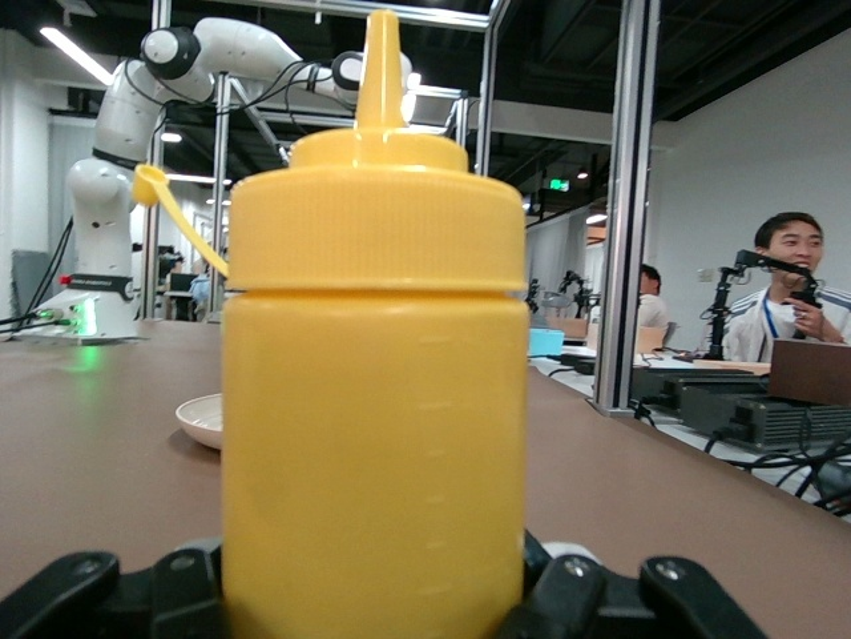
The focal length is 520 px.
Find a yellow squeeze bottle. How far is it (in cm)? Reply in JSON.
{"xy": [374, 462], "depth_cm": 8.6}
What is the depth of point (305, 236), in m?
0.086
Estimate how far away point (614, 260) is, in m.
0.741
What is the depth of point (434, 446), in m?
0.088
